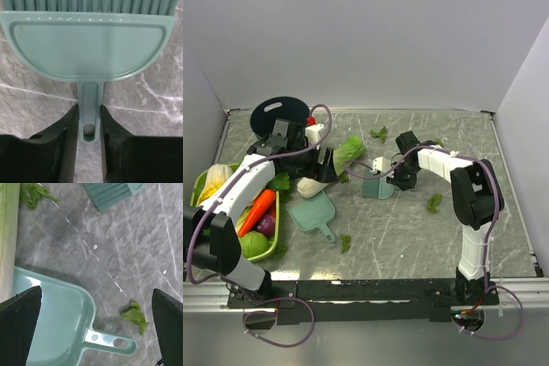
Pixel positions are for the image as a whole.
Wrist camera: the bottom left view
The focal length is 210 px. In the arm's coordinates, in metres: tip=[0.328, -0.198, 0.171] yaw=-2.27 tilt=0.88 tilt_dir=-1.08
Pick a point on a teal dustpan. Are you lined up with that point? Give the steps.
Teal dustpan: pixel (57, 335)
Spot straight below the gripper: (55, 271)
Error right in the picture ≈ 0.004 m
Error up in the picture ≈ -0.096 m
Picture right, in the arm's axes = (cos(yaw), sin(yaw)) = (cos(-2.27), sin(-2.27)) = (-0.644, -0.765)
Picture up, in the arm's axes = (-sin(yaw), cos(yaw)) = (0.765, -0.644)
Move = error right · picture right + error up · picture up = 0.004 · (-0.644, -0.765) + (-0.096) · (0.765, -0.644) = (-0.076, 0.059) m
Goal = tip + move = (0.328, -0.198) + (-0.076, 0.059) = (0.252, -0.139) m
Distance to move = √((-0.076)² + 0.059²) = 0.096 m
Lined up (within 0.02 m)? 0.096 ≥ 0.02, so no
